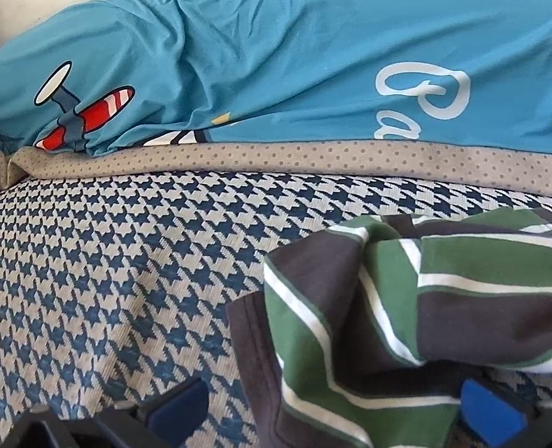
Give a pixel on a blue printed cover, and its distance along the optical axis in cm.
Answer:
(300, 49), 30.4 cm

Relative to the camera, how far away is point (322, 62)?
0.994 feet

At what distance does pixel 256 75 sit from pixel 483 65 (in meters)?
0.186

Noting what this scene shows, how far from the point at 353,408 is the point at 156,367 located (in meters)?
0.116

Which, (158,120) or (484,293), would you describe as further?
(158,120)

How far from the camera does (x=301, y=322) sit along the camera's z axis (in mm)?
170

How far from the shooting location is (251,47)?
1.029ft

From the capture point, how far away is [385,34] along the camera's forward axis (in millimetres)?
278

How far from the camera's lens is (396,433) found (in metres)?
0.141

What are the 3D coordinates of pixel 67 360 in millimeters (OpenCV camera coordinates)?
(-139, 81, 217)

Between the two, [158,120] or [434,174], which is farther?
[158,120]

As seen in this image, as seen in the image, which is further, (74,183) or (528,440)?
(74,183)

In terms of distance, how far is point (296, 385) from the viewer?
0.154 m

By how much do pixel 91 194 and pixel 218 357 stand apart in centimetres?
22.6

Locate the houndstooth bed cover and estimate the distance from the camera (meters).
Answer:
(64, 295), 0.258 meters

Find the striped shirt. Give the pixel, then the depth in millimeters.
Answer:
(509, 316), 137 millimeters

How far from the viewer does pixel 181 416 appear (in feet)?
0.346

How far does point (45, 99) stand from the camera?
1.267 ft

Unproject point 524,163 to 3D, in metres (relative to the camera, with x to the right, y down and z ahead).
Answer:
(0.192, -0.056, 0.262)

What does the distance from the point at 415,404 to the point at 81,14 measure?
18.29 inches
